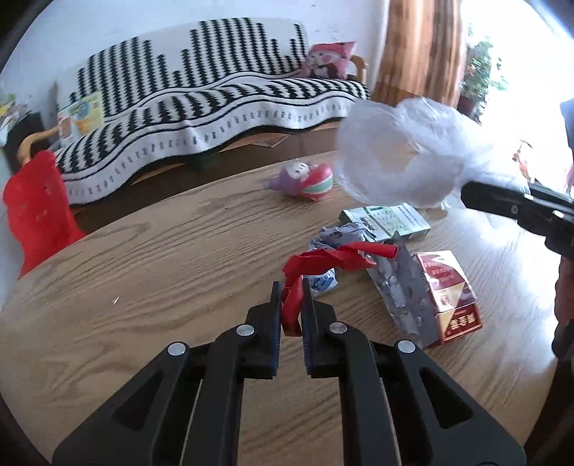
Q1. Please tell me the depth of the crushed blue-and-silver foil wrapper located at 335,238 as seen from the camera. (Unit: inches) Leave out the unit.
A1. 7.5

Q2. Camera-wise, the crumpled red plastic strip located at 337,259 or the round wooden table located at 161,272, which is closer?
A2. crumpled red plastic strip

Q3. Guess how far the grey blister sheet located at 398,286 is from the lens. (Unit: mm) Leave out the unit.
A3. 184

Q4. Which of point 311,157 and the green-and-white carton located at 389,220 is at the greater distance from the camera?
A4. point 311,157

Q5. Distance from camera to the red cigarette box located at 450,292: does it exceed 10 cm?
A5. yes

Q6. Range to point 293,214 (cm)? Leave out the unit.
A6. 26.0

